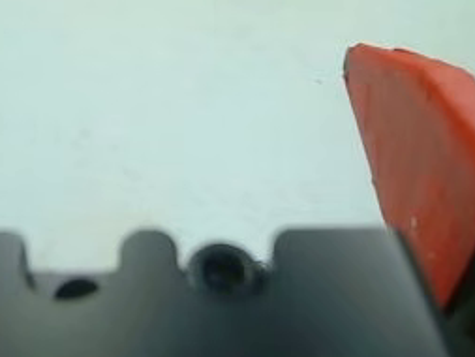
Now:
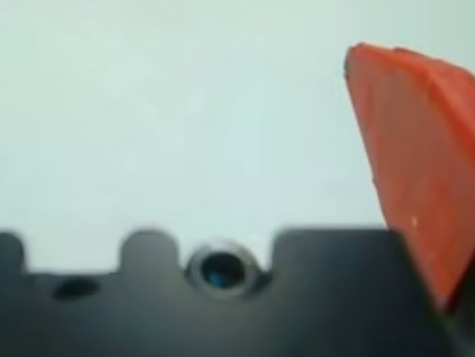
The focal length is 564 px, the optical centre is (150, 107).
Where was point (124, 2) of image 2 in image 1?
out of view
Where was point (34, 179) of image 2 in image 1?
[20, 68]
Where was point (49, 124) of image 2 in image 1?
[61, 32]
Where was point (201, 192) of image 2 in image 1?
[170, 140]
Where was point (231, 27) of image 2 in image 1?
[280, 23]
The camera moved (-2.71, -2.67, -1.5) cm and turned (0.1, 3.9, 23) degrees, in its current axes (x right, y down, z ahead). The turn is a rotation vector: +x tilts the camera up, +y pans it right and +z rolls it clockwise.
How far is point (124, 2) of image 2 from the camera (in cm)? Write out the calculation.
Match in image 1: out of view, so can't triangulate
Depth ≈ 54.4 cm
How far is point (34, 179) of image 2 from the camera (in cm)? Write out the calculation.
Match in image 1: (20, 68)
Lens distortion: small
Without the rotation = (20, 68) rotated by (-0.1, -3.9, -23) degrees = (-25, 131)
Disparity in x = -25 − 34 = -59 px
Pixels from centre = -25 − 150 = -175 px
Depth = (focal length × move right − pixels from centre × move ahead) ÷ disparity = (564 × (-2.71) − (-175) × (-1.5)) ÷ (-59) = (-1528.44 − 262.5) ÷ (-59) = -1790.94 ÷ (-59) = 30.4 cm
